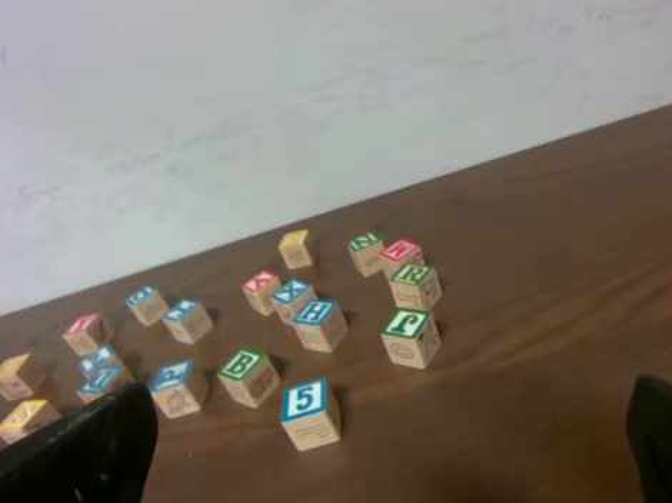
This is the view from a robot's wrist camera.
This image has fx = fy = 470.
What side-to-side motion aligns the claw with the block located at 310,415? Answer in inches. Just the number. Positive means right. -1.8
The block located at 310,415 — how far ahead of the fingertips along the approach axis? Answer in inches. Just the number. 5.9
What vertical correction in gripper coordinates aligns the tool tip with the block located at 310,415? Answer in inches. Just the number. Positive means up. -5.5
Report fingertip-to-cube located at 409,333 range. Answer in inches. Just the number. 9.1
